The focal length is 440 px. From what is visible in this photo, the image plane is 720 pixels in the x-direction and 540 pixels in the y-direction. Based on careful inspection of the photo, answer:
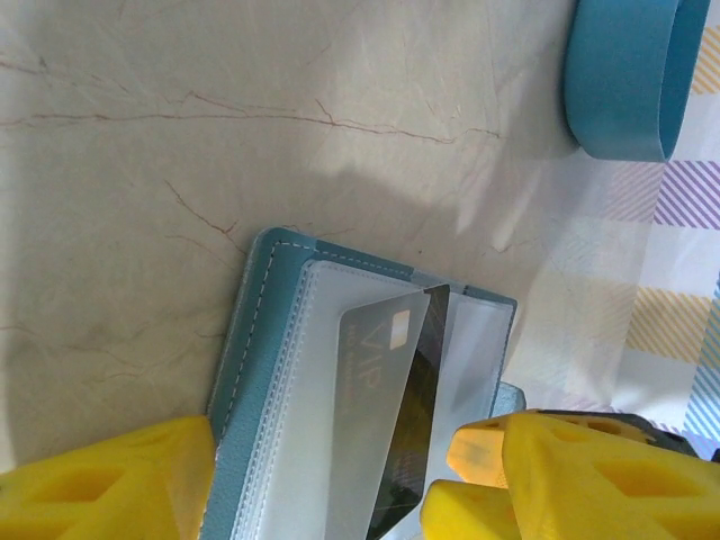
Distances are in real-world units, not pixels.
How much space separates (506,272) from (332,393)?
134 mm

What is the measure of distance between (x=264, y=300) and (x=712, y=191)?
0.69 m

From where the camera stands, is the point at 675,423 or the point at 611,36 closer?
the point at 611,36

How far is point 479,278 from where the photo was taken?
0.19 meters

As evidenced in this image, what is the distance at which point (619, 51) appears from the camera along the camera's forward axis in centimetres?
19.4

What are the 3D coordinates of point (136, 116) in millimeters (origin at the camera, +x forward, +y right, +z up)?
(75, -37, 27)

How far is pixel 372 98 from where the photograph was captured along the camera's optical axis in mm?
119

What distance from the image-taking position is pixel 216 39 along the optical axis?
3.27 inches

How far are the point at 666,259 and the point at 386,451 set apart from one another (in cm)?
62.7

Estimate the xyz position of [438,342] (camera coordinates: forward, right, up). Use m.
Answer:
(0.149, 0.029, -0.024)

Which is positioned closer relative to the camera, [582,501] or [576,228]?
[582,501]

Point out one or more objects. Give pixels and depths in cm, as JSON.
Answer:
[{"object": "card holder", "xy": [253, 349], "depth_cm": 9.6}, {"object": "grey card", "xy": [371, 395], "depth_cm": 12.3}]

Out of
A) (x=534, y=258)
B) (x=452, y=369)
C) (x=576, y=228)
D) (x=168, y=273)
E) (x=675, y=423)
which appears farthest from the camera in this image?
(x=675, y=423)

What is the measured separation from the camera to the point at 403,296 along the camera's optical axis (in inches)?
4.99

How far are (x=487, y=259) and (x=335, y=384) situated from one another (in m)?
0.11

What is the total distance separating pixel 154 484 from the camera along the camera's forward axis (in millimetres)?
68

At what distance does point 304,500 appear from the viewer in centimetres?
10.9

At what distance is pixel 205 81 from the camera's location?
0.08 m
